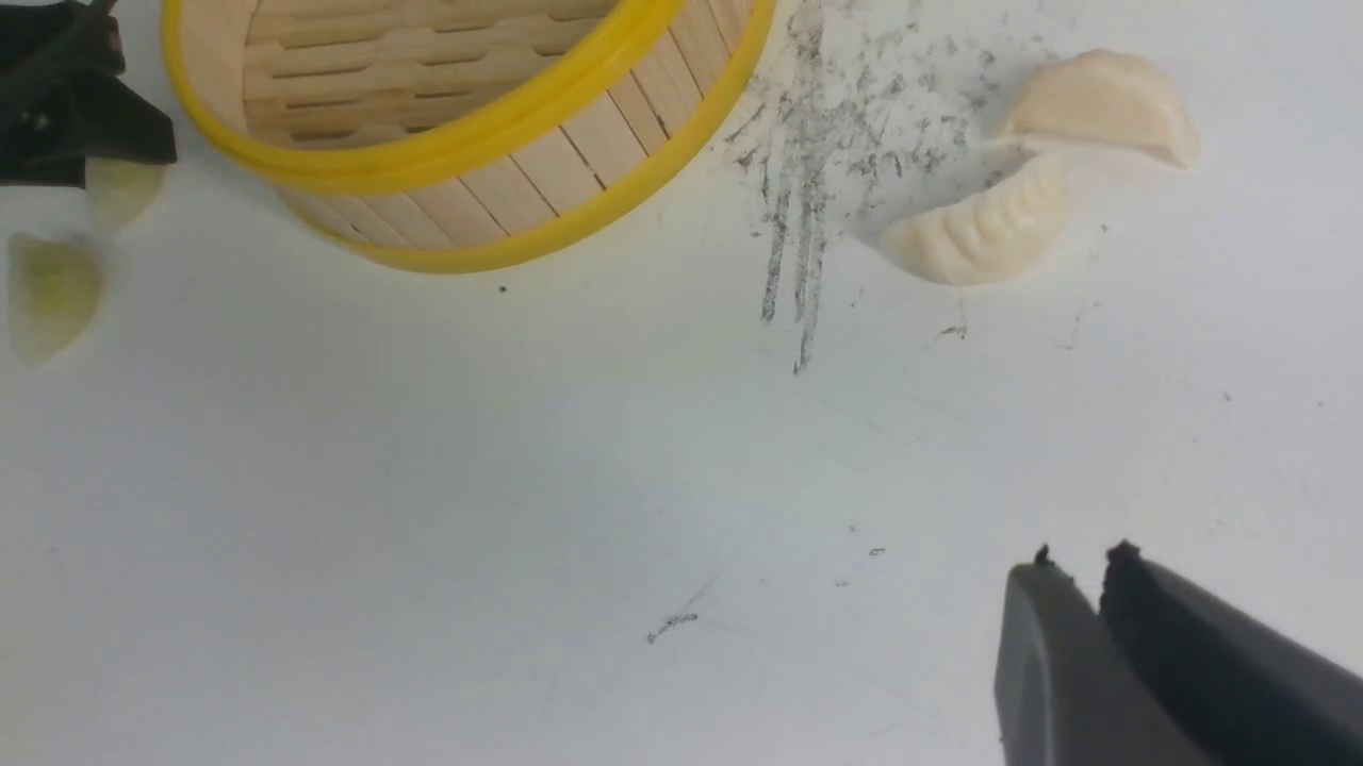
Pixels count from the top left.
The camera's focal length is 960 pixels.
the white dumpling @ (972, 243) measured length = 5.0 centimeters
viewer distance to the white dumpling @ (972, 243) = 28.0 centimeters
